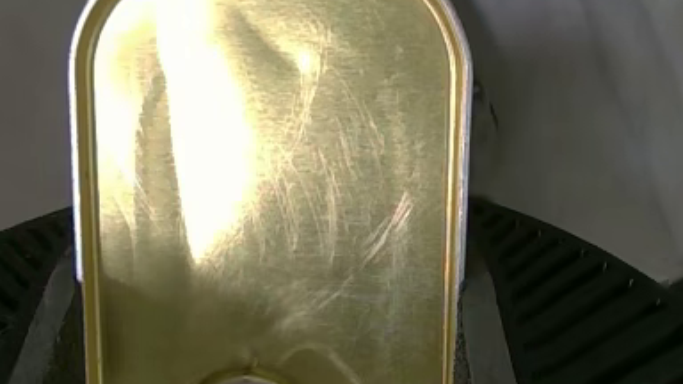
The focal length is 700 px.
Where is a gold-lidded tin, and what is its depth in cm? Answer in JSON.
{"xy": [269, 91], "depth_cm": 9.4}
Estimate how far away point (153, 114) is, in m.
0.094
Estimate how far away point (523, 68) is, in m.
0.285
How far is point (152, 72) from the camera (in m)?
0.094
